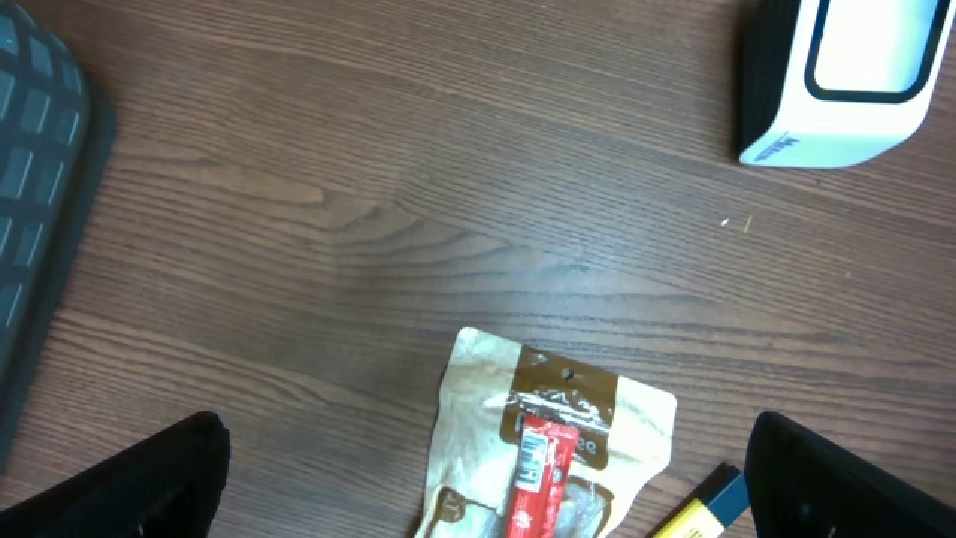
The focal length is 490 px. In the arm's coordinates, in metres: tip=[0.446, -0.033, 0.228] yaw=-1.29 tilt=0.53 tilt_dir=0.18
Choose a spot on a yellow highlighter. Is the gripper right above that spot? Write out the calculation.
Yellow highlighter: at (708, 514)
Where the gripper would land: (459, 344)
Error right in the picture ~ 0.162 m
Error up in the picture ~ -0.108 m
Picture right, in the arm's axes = (cos(yaw), sin(yaw)) = (cos(-1.29), sin(-1.29)) = (0.277, -0.961)
Picture up, in the arm's axes = (-sin(yaw), cos(yaw)) = (0.961, 0.277)
Move = error right * picture right + error up * picture up = 0.162 * (0.277, -0.961) + (-0.108) * (0.961, 0.277) = (-0.059, -0.186) m
Goal = tip + move = (0.446, -0.033) + (-0.059, -0.186) = (0.387, -0.219) m
Distance to move = sqrt((-0.059)**2 + (-0.186)**2) = 0.195 m
Lined up (within 0.02 m)? 0.195 >= 0.02, so no
